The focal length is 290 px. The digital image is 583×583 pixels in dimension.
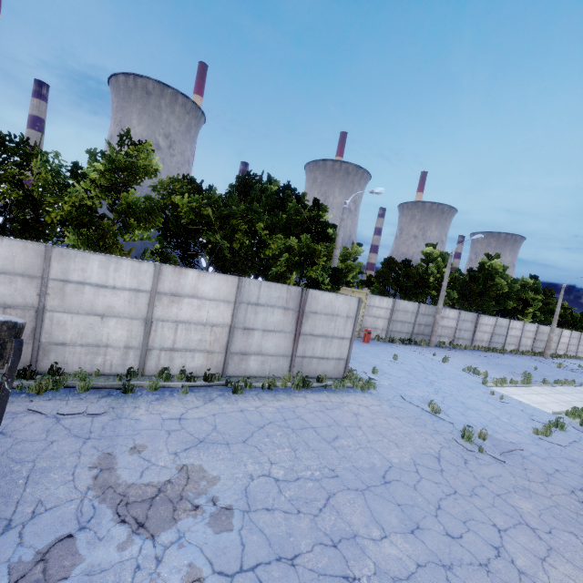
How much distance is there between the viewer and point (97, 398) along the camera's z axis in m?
7.72

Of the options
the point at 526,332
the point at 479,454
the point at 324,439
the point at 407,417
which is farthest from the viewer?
the point at 526,332

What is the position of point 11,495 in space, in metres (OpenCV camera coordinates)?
(-4.40, 3.19, 4.57)

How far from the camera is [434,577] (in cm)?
455

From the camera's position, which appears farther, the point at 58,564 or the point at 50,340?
the point at 50,340

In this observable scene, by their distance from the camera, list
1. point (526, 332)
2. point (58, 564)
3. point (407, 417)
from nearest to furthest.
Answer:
1. point (58, 564)
2. point (407, 417)
3. point (526, 332)

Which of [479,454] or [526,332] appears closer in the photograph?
[479,454]

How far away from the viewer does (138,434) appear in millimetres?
6598

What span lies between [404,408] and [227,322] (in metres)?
7.41

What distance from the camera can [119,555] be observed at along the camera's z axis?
157 inches

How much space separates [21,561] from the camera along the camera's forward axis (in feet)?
12.2

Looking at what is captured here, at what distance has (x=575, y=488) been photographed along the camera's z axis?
308 inches

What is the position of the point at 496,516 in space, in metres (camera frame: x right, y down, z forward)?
(4.32, 4.77, 6.16)

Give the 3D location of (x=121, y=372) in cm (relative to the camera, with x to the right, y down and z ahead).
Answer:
(-541, 257, 928)

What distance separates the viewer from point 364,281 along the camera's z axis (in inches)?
1217

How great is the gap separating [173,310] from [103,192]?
4.90 m

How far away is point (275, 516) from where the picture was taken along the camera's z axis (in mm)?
5125

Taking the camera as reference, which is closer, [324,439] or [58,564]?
[58,564]

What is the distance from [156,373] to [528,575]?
10.00 meters

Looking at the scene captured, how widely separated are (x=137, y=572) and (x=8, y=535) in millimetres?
1880

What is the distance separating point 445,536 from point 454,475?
7.65 feet

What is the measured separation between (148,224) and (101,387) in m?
5.45

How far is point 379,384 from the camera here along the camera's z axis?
43.7ft
